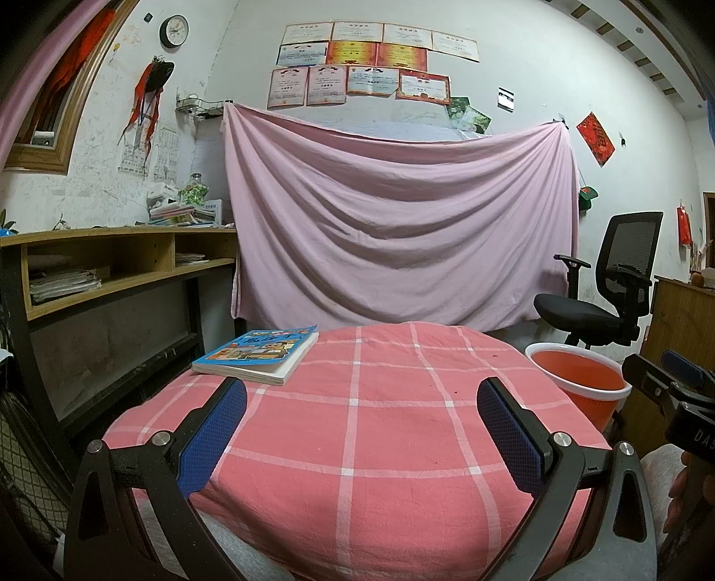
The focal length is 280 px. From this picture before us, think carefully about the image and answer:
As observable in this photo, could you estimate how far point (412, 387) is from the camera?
31.7 centimetres

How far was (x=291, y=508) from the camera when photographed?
0.15 meters

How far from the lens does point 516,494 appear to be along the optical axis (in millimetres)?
148

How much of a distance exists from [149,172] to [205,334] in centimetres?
89.8

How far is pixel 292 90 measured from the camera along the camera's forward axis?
106.8 cm

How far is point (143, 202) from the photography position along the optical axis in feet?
2.74

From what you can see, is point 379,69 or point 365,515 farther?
point 379,69

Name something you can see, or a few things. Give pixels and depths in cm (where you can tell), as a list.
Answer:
- white wall (514, 67)
- checked tablecloth (380, 424): 25.0 cm

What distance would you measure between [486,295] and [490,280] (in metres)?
0.07

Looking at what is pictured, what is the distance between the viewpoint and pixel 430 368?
0.38m

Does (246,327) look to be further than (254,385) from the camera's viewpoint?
Yes

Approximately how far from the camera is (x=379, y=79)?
1.06 metres

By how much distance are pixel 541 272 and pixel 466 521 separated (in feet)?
4.63

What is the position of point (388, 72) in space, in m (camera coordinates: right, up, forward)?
(0.152, 1.194, 1.050)

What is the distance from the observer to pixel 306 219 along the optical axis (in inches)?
45.55

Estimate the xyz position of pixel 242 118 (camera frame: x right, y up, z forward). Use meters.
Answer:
(-0.564, 0.889, 1.018)

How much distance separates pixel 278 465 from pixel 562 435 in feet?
0.66

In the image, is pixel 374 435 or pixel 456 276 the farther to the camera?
pixel 456 276
